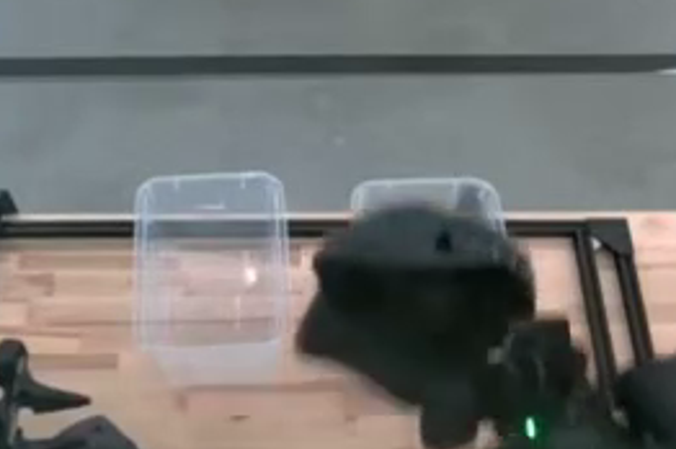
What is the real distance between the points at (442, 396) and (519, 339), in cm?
7.7
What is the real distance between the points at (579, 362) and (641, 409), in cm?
15.5
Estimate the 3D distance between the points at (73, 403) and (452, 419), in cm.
42.1
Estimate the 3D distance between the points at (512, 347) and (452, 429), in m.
0.085
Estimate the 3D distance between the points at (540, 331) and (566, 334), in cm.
3.1
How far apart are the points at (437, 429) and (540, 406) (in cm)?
8.5
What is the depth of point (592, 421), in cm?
61.6
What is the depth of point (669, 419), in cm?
58.3
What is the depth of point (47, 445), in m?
0.859
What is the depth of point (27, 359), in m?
0.933
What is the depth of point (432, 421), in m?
0.688
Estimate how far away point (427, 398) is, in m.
0.687
